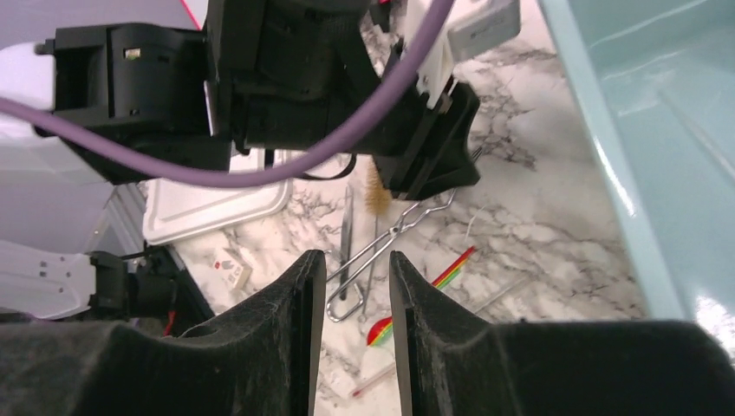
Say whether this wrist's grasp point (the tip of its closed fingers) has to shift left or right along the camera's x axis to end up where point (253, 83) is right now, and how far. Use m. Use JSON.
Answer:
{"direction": "left", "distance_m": 0.053}

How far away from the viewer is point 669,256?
268 millimetres

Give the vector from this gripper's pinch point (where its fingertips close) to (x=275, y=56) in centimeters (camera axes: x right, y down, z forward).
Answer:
(-4.0, -9.2, 3.0)

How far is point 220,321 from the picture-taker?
0.079 m

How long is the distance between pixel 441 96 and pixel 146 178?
185 mm

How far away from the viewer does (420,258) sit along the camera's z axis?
370 mm

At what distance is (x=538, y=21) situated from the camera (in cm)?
35.2

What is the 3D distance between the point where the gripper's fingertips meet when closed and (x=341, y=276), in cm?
27.2

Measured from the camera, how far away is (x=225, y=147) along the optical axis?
0.209 meters

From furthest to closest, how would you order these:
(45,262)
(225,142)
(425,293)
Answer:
(45,262), (225,142), (425,293)

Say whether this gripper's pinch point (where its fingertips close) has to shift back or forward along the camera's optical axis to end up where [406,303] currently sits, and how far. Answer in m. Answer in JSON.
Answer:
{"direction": "back", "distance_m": 0.060}

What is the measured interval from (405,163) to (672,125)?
206 millimetres

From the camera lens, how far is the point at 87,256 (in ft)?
1.459

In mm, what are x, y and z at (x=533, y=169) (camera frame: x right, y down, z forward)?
(145, -36, 331)

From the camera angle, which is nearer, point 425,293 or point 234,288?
point 425,293

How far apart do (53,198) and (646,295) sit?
0.835m

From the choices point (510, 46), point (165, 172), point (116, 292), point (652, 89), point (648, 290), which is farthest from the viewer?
point (116, 292)

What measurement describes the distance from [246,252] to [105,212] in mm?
408

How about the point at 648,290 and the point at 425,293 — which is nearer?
the point at 425,293

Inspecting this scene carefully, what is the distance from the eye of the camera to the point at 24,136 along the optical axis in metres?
0.176

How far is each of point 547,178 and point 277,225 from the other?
314 mm

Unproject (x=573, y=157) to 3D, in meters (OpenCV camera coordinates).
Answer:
(0.172, -0.045, 0.316)

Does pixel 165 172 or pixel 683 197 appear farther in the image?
pixel 683 197

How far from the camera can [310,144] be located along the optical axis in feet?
0.759

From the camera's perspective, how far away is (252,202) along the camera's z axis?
0.486 meters

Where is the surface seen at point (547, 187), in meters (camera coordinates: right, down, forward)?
(0.153, -0.019, 0.322)

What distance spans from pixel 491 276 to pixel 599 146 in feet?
0.587
